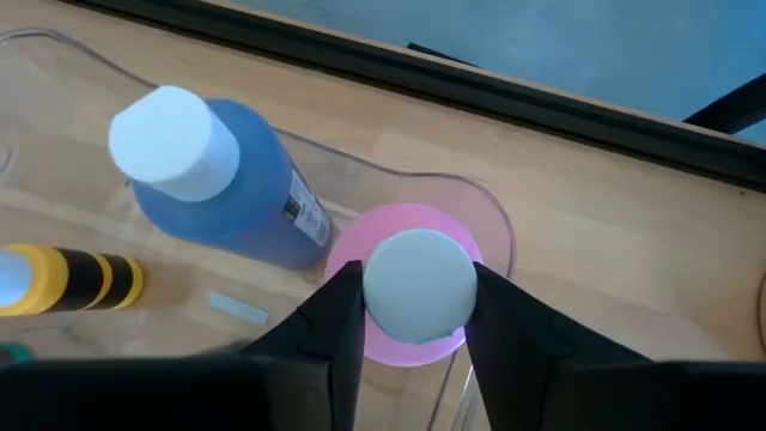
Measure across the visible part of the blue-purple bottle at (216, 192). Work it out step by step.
Actual span ≈ 4.7 cm
Edges: (203, 243), (241, 105)
Span in the image = sqrt((241 - 203)^2 + (243 - 105)^2) = 143 px
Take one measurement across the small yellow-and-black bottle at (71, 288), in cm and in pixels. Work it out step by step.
Actual span ≈ 3.1 cm
Edges: (71, 250), (71, 310)
Span in the image = 310 - 250 = 60 px
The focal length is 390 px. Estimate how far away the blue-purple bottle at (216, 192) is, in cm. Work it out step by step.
Distance from the camera = focal length * actual span / span in the image = 390 * 4.7 / 143 = 12.8 cm
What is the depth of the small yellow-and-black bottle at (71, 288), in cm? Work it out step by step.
Distance from the camera = focal length * actual span / span in the image = 390 * 3.1 / 60 = 20.1 cm
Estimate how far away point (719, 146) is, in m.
0.26
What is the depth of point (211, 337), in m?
0.25
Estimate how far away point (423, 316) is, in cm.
8.6
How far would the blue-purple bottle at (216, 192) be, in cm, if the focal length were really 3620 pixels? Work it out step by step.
Distance from the camera = focal length * actual span / span in the image = 3620 * 4.7 / 143 = 119.0 cm
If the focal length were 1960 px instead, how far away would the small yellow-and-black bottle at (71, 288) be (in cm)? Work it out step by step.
Distance from the camera = focal length * actual span / span in the image = 1960 * 3.1 / 60 = 101.3 cm
